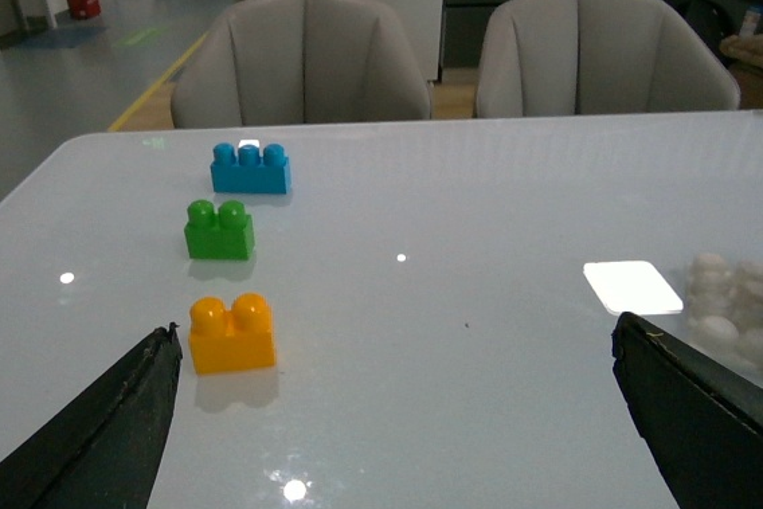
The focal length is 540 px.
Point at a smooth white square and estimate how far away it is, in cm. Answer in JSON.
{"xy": [632, 286], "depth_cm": 49.4}
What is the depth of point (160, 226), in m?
0.619
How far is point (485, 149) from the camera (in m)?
0.789
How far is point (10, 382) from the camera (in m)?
0.423
